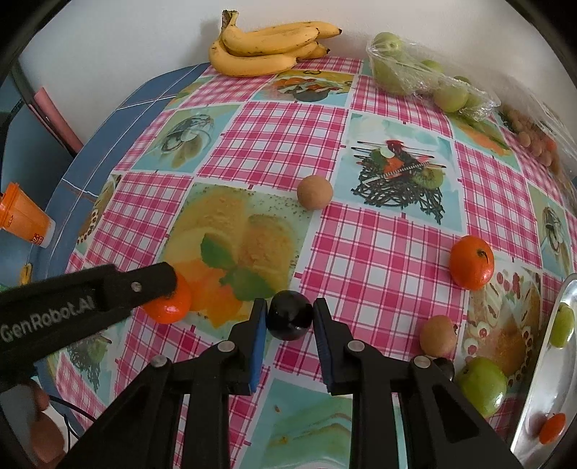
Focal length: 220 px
To drag the brown ball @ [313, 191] away from the small orange fruit @ [471, 261], should I pull it rightward in the picture?
[1] no
[2] yes
-> 1
Suppose the frame gets spun around a half turn. Would the brown ball then be to the right or left of the small orange fruit @ [471, 261]?
[1] left
[2] right
-> 2
